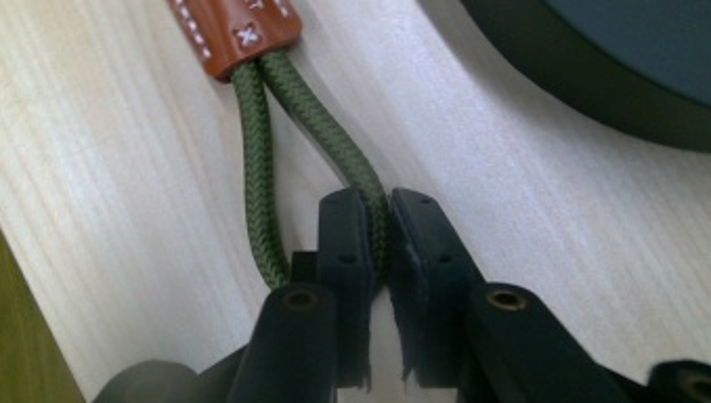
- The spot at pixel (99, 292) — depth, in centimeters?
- Approximately 11.7 centimeters.
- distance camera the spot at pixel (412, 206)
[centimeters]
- Approximately 9.1 centimeters.
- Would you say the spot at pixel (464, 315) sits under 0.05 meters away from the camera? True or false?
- False.
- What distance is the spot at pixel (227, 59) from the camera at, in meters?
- Approximately 0.112 meters.
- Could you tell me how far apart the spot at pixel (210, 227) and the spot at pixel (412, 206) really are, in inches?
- Approximately 2.1 inches.
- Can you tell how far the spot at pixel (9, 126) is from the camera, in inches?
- Approximately 4.7 inches.
